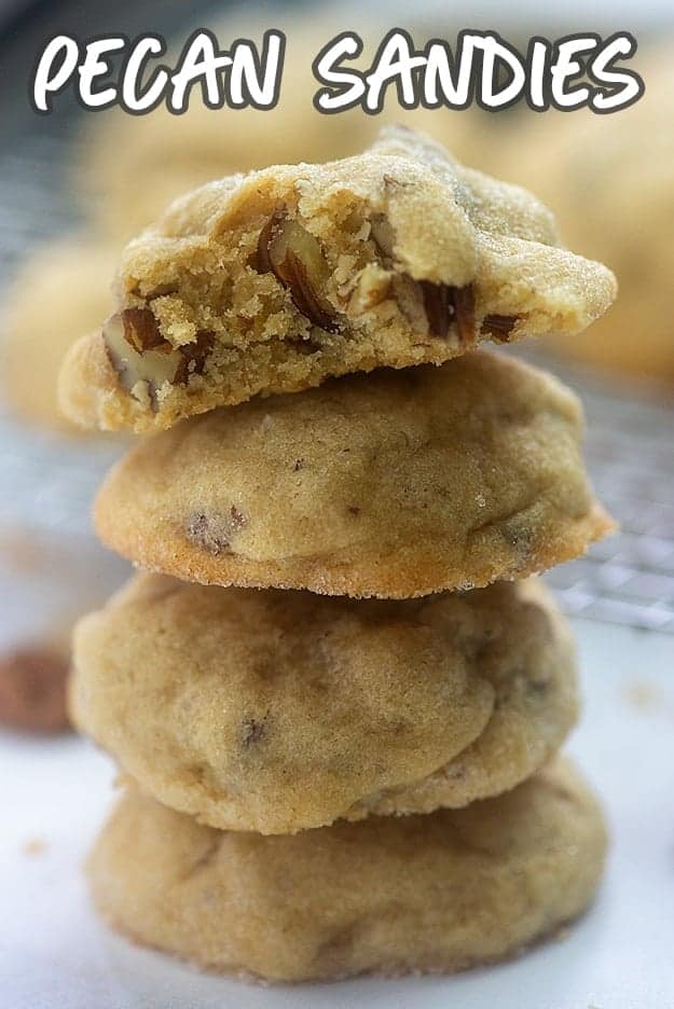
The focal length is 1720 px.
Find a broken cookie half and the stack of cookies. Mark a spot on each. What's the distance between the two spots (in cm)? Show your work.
Broken cookie half: at (324, 282), depth ~ 18.0 cm
Stack of cookies: at (339, 570), depth ~ 18.8 cm
Difference in the image plane ~ 3.0 cm
Depth difference = 18.8 - 18.0 = 0.8 cm
Distance = sqrt(difference in the image plane**2 + depth difference**2) = sqrt(3.0**2 + 0.8**2) = 3.1 cm
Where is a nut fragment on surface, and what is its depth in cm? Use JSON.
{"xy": [297, 267], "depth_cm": 18.0}
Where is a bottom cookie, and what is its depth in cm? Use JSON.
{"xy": [356, 885], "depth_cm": 20.8}
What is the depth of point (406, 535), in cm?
18.9
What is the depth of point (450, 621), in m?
0.21
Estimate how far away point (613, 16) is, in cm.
24.0
